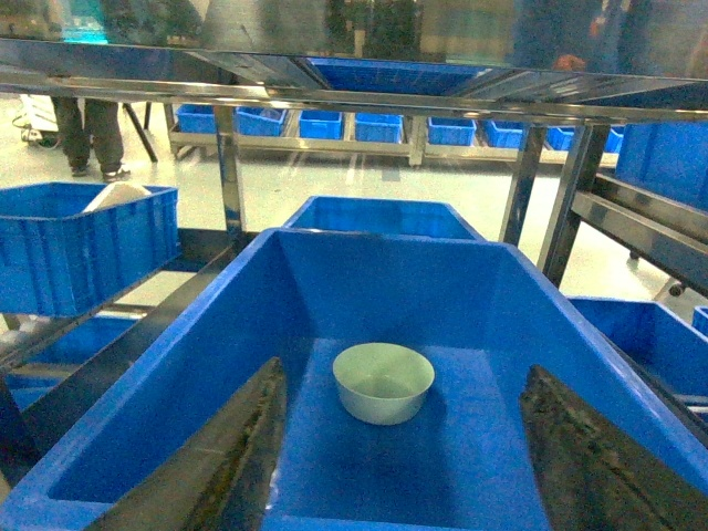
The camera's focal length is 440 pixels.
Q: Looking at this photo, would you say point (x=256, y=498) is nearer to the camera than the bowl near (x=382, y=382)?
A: yep
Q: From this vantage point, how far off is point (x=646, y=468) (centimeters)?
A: roughly 6.9 cm
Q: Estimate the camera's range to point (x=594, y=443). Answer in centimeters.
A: roughly 7.5 cm
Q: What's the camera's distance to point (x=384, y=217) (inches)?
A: roughly 40.6 in
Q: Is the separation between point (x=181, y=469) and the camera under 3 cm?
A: nope
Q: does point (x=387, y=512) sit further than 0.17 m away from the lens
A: yep
